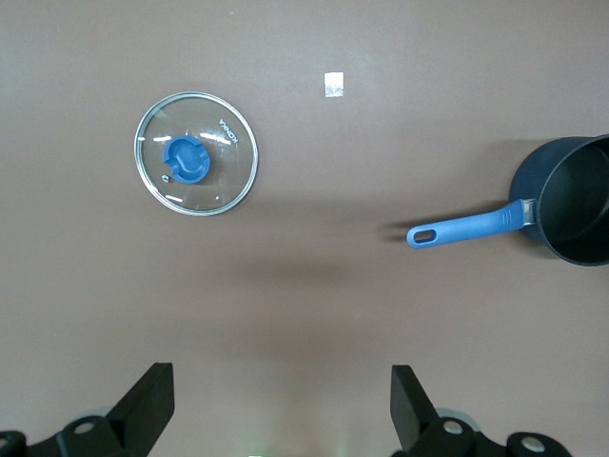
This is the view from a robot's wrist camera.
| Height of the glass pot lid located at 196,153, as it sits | 5.3 cm. |
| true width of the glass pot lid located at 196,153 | 17.0 cm. |
